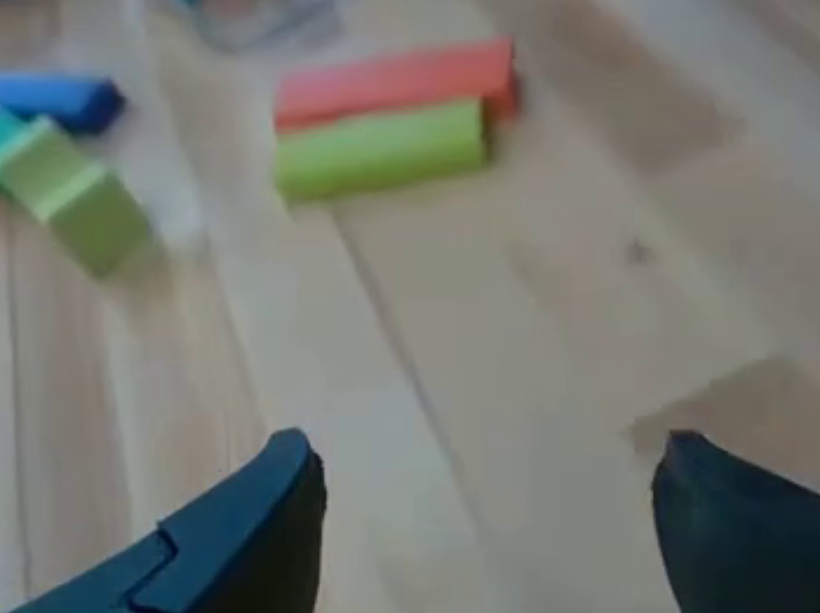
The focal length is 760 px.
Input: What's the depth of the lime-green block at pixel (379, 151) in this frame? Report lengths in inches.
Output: 10.3
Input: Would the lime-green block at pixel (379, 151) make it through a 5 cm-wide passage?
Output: Yep.
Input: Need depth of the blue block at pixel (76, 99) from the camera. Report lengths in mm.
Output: 325
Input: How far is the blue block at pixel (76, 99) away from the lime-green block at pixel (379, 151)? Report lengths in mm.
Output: 152
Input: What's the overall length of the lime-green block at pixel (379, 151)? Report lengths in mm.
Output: 74
